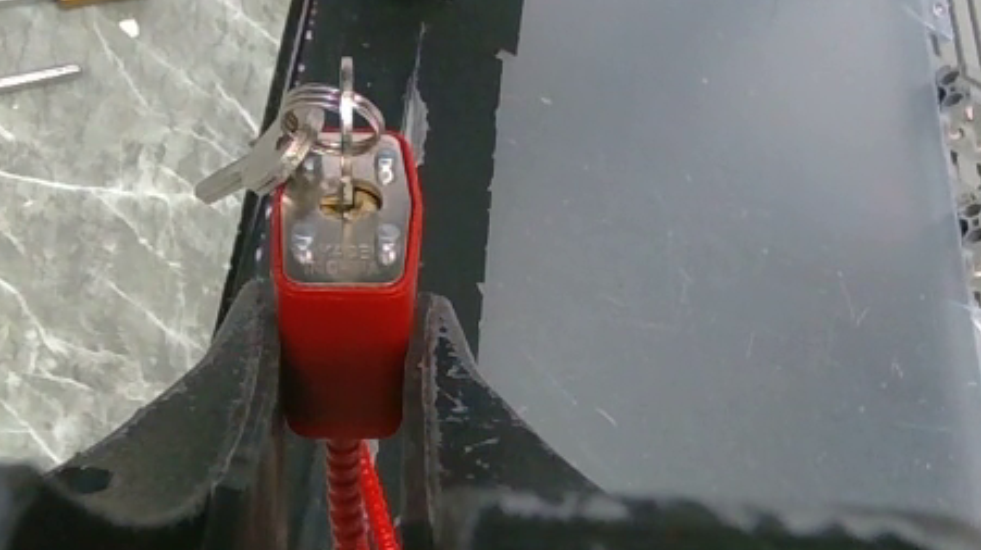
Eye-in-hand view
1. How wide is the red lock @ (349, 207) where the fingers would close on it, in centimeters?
Approximately 1.7cm.
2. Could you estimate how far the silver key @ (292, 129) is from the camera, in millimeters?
Approximately 124mm.
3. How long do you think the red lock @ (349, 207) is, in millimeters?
Approximately 40mm.
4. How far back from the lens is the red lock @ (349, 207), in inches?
Approximately 4.7in.
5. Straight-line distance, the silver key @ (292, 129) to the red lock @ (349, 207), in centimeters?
Approximately 1.3cm.
